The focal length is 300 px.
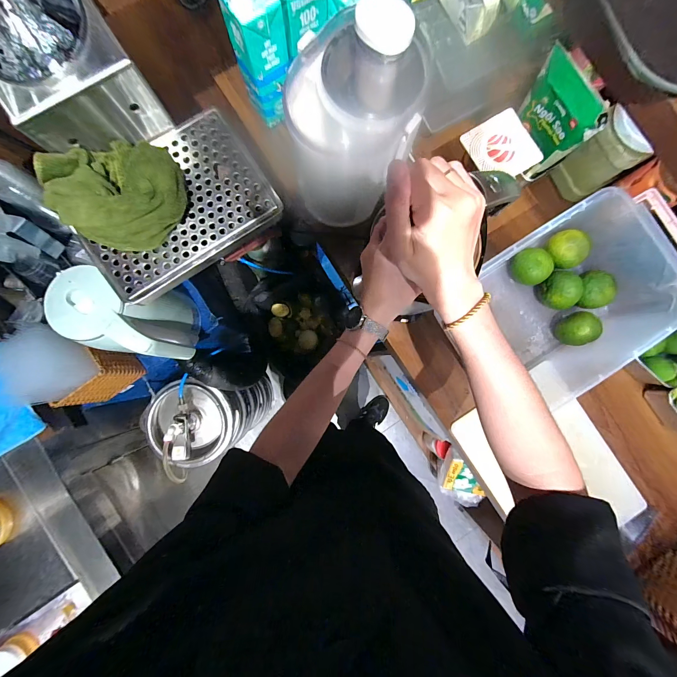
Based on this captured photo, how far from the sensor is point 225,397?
2.716 ft

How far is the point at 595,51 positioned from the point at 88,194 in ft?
1.879

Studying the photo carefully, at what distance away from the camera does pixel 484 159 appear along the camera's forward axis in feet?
1.542

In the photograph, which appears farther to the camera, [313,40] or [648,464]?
[648,464]

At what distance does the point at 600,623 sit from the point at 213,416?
0.883 metres

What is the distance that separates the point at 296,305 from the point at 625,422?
3.013 feet

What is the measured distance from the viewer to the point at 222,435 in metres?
0.813

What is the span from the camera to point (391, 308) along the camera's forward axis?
34.8 centimetres

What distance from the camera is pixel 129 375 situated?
2.255 feet

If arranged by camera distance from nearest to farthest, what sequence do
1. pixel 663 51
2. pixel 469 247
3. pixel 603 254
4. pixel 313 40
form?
pixel 469 247 → pixel 663 51 → pixel 313 40 → pixel 603 254

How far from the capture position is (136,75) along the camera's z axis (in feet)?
0.991

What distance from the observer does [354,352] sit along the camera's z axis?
1.159 ft

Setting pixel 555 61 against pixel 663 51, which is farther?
pixel 555 61

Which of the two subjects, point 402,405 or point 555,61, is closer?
point 555,61

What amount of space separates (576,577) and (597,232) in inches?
23.53

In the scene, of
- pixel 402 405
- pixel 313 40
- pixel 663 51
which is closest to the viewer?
pixel 663 51

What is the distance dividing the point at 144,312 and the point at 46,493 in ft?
1.398

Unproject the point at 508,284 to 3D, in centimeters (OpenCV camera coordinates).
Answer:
(35.9, -11.4, 62.4)

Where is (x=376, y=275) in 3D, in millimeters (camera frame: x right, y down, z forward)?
(44, -72, 340)

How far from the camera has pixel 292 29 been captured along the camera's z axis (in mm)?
485

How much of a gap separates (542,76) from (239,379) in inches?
42.34

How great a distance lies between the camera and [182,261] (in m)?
0.379

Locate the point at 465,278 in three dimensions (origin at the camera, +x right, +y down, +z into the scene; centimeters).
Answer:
(11.0, -5.2, 25.7)
